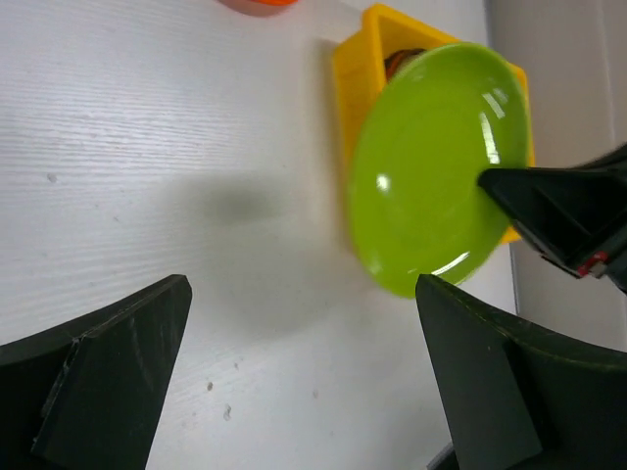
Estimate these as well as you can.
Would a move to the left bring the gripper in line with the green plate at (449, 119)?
no
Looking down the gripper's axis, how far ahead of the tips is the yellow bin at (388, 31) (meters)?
approximately 0.30 meters
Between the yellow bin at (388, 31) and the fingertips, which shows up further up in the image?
the yellow bin at (388, 31)
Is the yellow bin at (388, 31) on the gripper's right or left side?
right
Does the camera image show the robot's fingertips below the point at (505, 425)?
no
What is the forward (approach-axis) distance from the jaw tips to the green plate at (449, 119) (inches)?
approximately 5 inches
